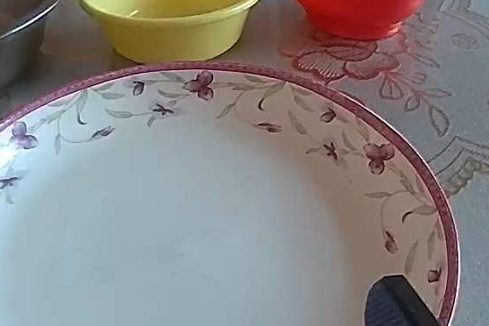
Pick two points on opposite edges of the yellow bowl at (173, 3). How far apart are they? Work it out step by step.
Actual size: about 10.3 cm
Opposite edges: (84, 11), (260, 0)
Size in the image = sqrt((260 - 84)^2 + (11 - 0)^2) = 176 px
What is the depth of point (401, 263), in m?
0.193
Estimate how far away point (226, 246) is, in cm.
21.4
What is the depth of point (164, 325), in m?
0.187
